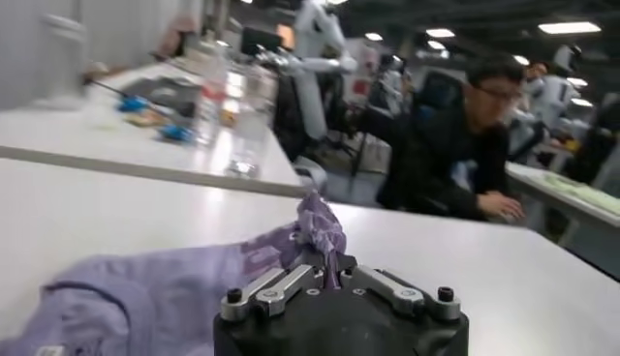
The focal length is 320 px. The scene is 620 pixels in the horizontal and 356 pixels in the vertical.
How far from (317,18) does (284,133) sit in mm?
1099

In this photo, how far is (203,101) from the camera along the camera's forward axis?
71.5 centimetres

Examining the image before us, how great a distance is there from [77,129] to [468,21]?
6858 millimetres

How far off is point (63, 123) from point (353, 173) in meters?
3.031

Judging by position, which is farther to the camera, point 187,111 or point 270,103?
point 187,111

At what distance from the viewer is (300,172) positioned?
235.5cm

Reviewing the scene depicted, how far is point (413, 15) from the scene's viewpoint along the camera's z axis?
6.039 metres

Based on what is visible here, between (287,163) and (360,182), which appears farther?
(360,182)

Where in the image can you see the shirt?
(195, 291)

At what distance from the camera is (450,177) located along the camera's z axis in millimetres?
1256

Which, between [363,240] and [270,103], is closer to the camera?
[363,240]

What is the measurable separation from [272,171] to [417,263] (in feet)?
1.156

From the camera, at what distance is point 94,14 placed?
8.623ft

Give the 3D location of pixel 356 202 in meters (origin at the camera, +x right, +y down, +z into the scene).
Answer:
(0.411, 0.175, 2.884)

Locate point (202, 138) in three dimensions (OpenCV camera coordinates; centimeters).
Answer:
(-24.7, -10.2, 73.3)

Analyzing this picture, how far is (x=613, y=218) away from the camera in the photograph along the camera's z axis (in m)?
1.151

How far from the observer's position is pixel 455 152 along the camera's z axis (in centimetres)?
122.9

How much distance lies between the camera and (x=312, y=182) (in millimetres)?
2300
